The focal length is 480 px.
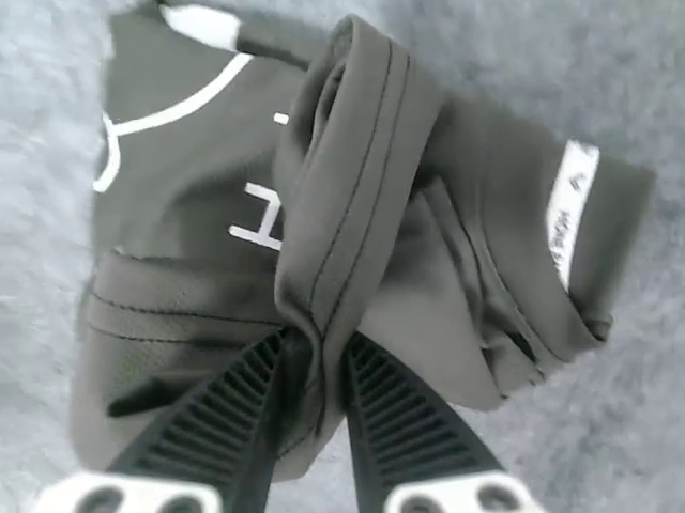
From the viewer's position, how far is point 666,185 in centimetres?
17.9

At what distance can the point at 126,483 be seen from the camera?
0.07m

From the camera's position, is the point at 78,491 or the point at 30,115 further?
the point at 30,115

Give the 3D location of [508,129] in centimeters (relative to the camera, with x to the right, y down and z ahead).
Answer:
(5.2, -4.3, 16.2)

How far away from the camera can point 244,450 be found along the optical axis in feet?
0.29

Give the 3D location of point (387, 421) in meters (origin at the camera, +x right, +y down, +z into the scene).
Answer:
(0.007, 0.032, 0.094)

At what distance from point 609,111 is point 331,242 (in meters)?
0.12

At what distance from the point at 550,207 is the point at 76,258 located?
184 millimetres

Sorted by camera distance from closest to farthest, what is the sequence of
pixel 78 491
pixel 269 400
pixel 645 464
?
1. pixel 78 491
2. pixel 269 400
3. pixel 645 464

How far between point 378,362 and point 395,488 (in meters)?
0.04

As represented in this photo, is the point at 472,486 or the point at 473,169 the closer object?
the point at 472,486

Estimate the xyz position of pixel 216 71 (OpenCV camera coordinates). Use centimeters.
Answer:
(-4.2, -5.8, 15.0)

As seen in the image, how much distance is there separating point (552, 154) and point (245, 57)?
0.11 metres

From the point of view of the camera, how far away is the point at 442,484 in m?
0.08

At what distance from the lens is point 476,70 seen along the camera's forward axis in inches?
6.57

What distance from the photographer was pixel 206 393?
0.10 meters

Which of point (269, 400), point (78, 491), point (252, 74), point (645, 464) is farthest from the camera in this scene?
point (645, 464)

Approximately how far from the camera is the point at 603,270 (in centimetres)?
17.4

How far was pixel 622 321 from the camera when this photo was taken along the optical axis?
0.662ft

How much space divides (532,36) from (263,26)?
0.09m

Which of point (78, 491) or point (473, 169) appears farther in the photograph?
point (473, 169)

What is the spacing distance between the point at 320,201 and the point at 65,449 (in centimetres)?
20.6

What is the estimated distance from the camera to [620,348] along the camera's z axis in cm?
20.7
